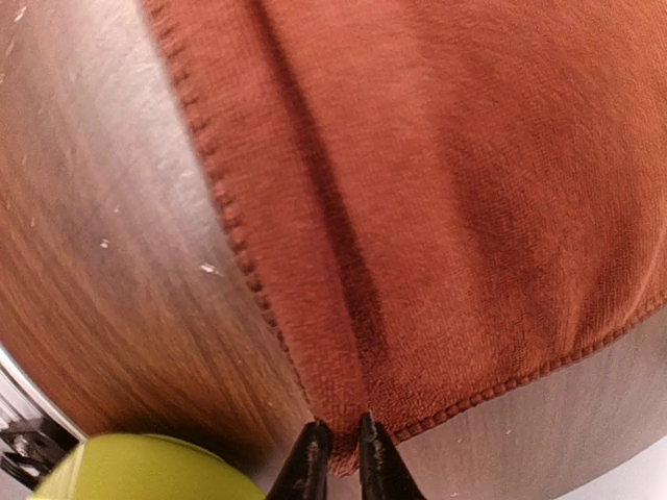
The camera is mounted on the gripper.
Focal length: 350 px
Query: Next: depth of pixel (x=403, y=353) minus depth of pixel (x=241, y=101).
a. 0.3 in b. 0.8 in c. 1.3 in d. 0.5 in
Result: c
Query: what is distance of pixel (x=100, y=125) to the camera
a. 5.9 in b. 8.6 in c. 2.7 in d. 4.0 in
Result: c
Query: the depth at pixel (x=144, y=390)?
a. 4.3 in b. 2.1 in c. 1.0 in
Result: a
